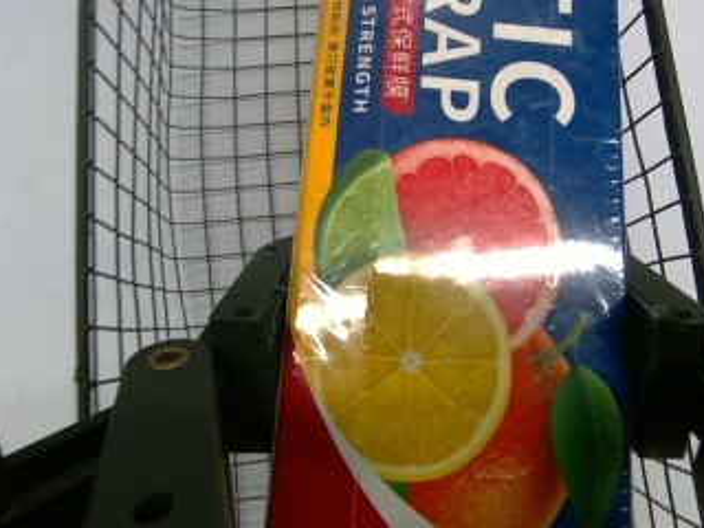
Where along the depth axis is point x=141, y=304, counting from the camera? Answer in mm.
about 195 mm
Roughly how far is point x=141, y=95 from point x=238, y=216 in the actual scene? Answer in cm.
about 6.5 cm
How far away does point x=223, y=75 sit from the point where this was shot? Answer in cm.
about 21.1 cm
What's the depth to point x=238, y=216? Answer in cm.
about 20.1 cm
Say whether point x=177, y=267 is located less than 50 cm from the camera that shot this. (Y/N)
Y
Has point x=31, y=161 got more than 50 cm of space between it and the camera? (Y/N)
N
